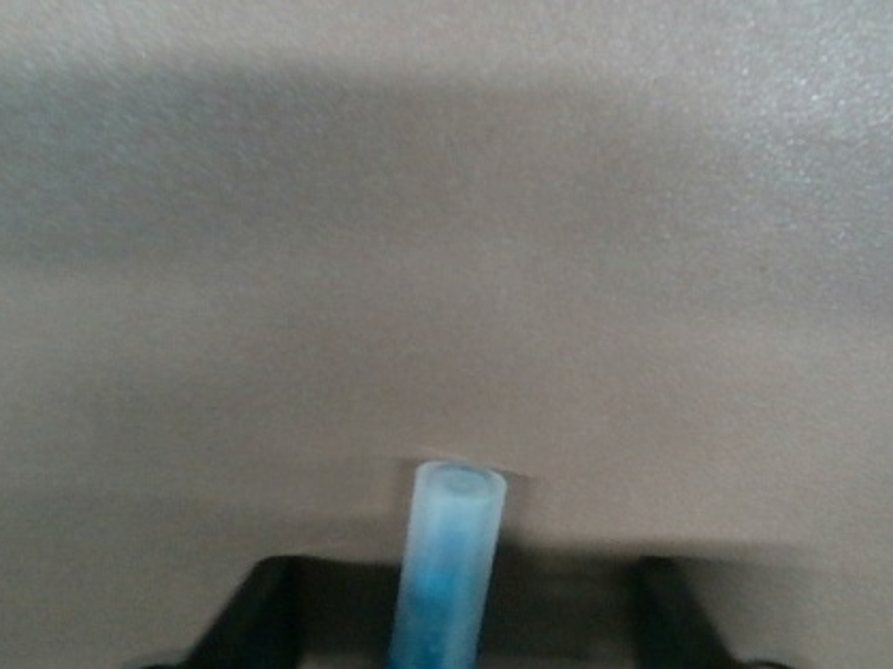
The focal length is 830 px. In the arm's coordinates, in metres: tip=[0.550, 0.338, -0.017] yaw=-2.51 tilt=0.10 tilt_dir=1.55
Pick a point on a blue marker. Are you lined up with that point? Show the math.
Blue marker: at (444, 604)
Going straight down, the gripper lands at: (468, 586)
Offset right in the picture ~ -0.002 m
Offset up in the picture ~ 0.010 m (measured in the arm's xy plane; from this camera angle, the point appears below the landing spot)
Picture right, in the arm's axes = (cos(yaw), sin(yaw)) = (cos(-2.51), sin(-2.51)) = (-0.807, -0.590)
Picture up, in the arm's axes = (-sin(yaw), cos(yaw)) = (0.590, -0.807)
Move = offset right * picture right + offset up * picture up = -0.002 * (-0.807, -0.590) + 0.010 * (0.590, -0.807) = (0.008, -0.007) m
Goal = tip + move = (0.550, 0.338) + (0.008, -0.007) = (0.558, 0.331) m
Length of the move = sqrt(0.008**2 + (-0.007)**2) = 0.011 m
Lined up (within 0.02 m)? 0.011 < 0.02, so yes
